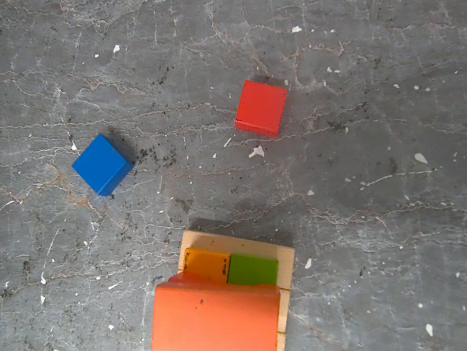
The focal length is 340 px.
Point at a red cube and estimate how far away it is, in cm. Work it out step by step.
Position in the image: (260, 108)
Edge pixels: (255, 133), (266, 84)
Apparent span = sqrt((266 - 255)^2 + (133 - 84)^2) = 50 px
Physical span ≈ 3.2 cm
Depth = focal length * physical span / apparent span = 340 * 3.2 / 50 = 21.8 cm
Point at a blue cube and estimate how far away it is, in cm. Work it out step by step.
Position in the image: (103, 163)
Edge pixels: (85, 149), (119, 183)
Apparent span = sqrt((119 - 85)^2 + (183 - 149)^2) = 48 px
Physical span ≈ 3.3 cm
Depth = focal length * physical span / apparent span = 340 * 3.3 / 48 = 23.4 cm
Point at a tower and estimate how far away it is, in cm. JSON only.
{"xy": [284, 250], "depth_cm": 21.8}
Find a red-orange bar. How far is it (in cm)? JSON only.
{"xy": [215, 322], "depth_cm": 15.8}
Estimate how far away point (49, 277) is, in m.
0.246
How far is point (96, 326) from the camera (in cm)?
23.8
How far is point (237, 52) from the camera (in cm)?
25.0
